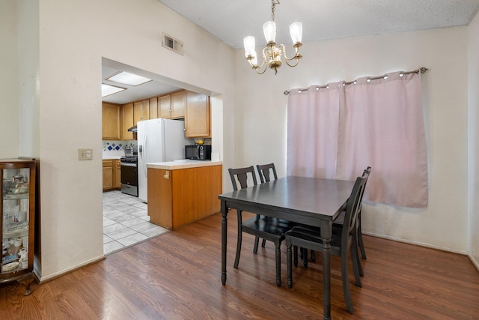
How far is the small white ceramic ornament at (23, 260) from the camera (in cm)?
170.5
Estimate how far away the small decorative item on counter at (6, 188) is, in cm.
164.6
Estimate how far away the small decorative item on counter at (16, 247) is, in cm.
176.2
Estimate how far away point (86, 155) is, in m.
1.96
